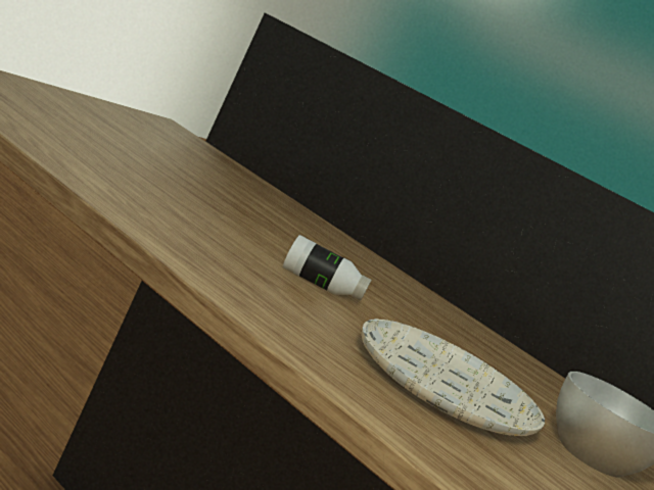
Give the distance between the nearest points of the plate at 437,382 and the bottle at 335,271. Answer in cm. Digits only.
7.7
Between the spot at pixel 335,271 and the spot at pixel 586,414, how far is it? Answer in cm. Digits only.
34.5
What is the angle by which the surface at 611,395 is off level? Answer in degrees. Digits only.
87
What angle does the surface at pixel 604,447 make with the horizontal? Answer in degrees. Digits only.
68
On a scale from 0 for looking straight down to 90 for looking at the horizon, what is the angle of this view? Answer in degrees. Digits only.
78
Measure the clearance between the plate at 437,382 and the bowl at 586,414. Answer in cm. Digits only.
1.9
